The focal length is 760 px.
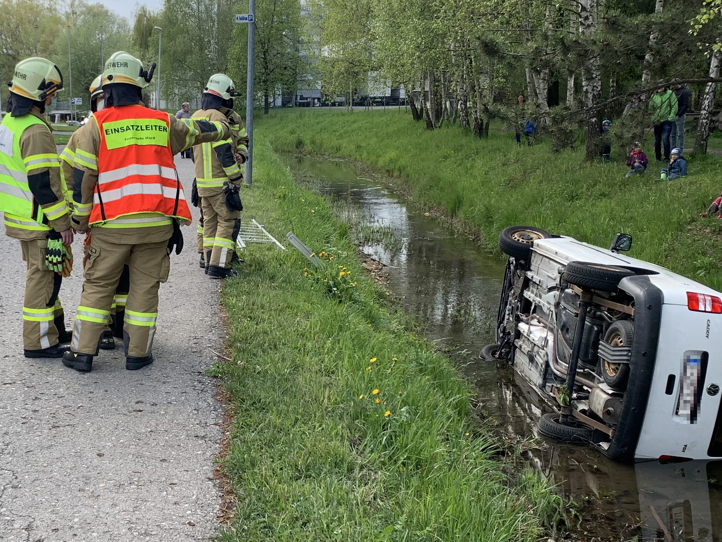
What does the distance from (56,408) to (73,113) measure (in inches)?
2416

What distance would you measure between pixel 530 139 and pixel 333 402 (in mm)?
16382

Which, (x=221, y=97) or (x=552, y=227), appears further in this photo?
(x=552, y=227)

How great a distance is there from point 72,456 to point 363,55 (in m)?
37.8

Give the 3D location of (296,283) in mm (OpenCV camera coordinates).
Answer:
(-739, 141, 8837)

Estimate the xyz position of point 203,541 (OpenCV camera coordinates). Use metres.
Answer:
(-0.74, 1.26, 3.55)

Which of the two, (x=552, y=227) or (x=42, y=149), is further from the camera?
(x=552, y=227)

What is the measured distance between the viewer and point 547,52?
456 inches

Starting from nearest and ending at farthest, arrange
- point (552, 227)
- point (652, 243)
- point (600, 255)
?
point (600, 255)
point (652, 243)
point (552, 227)

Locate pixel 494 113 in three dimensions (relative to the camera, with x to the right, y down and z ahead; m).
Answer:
(2.26, -2.67, 12.91)

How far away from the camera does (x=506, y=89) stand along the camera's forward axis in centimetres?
2870

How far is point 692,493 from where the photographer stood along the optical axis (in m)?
5.50

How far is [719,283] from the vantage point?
30.5 ft

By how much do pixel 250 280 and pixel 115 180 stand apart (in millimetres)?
3427

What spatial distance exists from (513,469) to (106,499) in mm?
3194

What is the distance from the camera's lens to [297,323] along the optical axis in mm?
7100

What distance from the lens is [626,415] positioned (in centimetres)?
546

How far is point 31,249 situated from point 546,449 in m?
4.39

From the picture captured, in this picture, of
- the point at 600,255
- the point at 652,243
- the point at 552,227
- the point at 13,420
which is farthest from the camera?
the point at 552,227

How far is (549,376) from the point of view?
6.97 meters

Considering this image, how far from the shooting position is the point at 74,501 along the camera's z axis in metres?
3.81

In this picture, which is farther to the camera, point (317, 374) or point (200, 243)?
point (200, 243)

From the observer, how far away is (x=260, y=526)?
366cm
